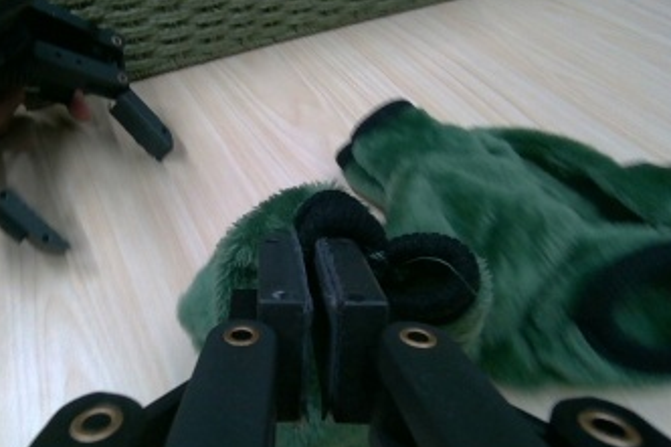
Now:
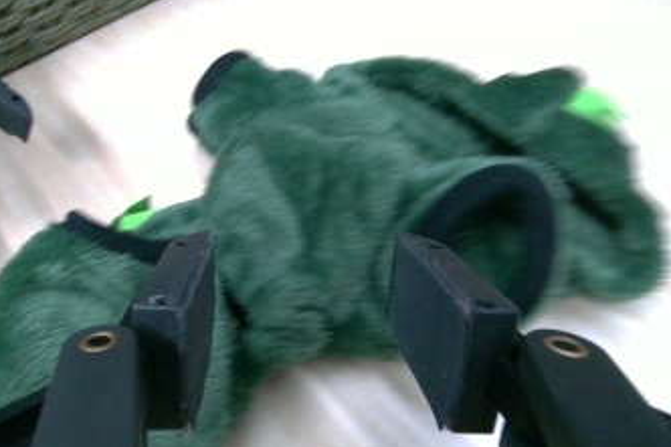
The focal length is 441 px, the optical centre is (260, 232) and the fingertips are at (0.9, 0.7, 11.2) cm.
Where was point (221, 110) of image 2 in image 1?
[391, 145]
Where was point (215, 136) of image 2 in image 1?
[380, 166]
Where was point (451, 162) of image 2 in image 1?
[610, 228]
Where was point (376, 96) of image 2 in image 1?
[518, 159]
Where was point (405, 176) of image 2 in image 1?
[578, 232]
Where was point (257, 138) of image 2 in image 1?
[430, 176]
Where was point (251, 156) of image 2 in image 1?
[427, 190]
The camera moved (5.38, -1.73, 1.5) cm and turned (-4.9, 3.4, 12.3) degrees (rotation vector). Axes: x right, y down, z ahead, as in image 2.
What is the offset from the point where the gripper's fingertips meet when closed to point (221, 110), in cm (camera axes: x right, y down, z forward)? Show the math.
In image 1: (391, 145)
Lens distortion: small
With the camera's turn undone = (391, 145) rotated by (4.9, -3.4, -12.3) degrees = (340, 83)
Parallax in x = 340 - 221 = 119 px
Pixels from centre = 340 - 260 = 80 px
Depth = (focal length * move right - pixels from centre * move ahead) / parallax = (441 * 5.38 - 80 * 1.5) / 119 = (2372.58 - 120) / 119 = 2252.58 / 119 = 18.9 cm
Right of the camera = (x - centre x) * depth / focal length = (221 - 260) * 18.9 / 441 = -1.7 cm
Down from the camera = (y - centre y) * depth / focal length = (110 - 232) * 18.9 / 441 = -5.2 cm
Offset = (right, down, depth) - fingertips = (-1.7, -5.2, 18.9) - (0.9, 0.7, 11.2) = (-2.6, -5.9, 7.7) cm
Would the fingertips close on that exact spot? no
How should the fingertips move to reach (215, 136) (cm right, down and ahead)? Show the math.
In image 1: (380, 166)
Lens distortion: small
With the camera's turn undone = (380, 166) rotated by (4.9, -3.4, -12.3) degrees = (334, 107)
Parallax in x = 334 - 215 = 119 px
Pixels from centre = 334 - 260 = 74 px
Depth = (focal length * move right - pixels from centre * move ahead) / parallax = (441 * 5.38 - 74 * 1.5) / 119 = (2372.58 - 111) / 119 = 2261.58 / 119 = 19.0 cm
Right of the camera = (x - centre x) * depth / focal length = (215 - 260) * 19.0 / 441 = -1.9 cm
Down from the camera = (y - centre y) * depth / focal length = (136 - 232) * 19.0 / 441 = -4.1 cm
Offset = (right, down, depth) - fingertips = (-1.9, -4.1, 19.0) - (0.9, 0.7, 11.2) = (-2.8, -4.8, 7.8) cm
Would the fingertips close on that exact spot? no
